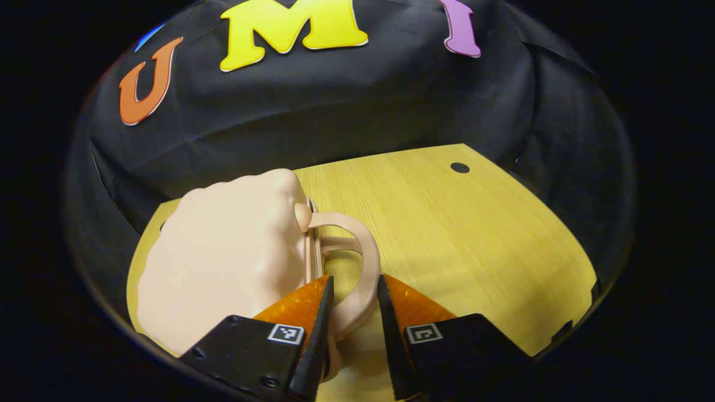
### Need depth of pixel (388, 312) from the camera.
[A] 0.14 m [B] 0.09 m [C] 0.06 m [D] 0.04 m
B

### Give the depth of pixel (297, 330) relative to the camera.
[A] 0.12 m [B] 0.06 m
B

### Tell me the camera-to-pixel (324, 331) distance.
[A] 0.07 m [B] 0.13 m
A

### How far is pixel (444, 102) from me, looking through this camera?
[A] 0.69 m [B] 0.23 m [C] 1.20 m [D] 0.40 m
D

